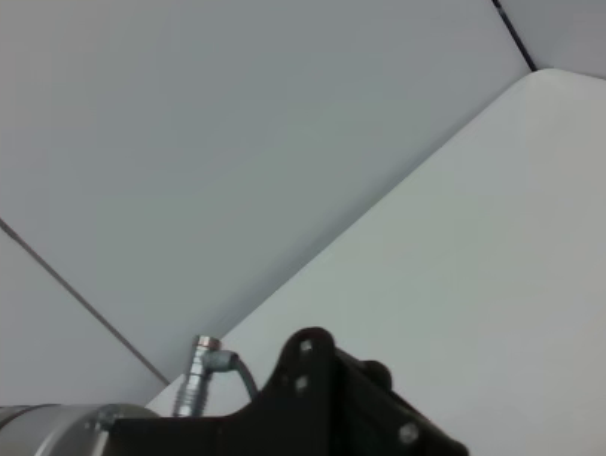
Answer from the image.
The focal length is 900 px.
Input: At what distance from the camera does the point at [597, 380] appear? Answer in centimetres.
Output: It's about 47.2 centimetres away.
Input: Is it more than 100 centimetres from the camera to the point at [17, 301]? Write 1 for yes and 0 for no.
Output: 0
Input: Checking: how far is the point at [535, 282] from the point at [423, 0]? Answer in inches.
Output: Somewhere around 10.7 inches.
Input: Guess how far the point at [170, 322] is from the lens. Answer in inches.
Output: 28.5 inches or so.
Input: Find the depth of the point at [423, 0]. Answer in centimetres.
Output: It's 71.5 centimetres away.
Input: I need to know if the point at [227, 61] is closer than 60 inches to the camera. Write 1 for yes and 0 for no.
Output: 1
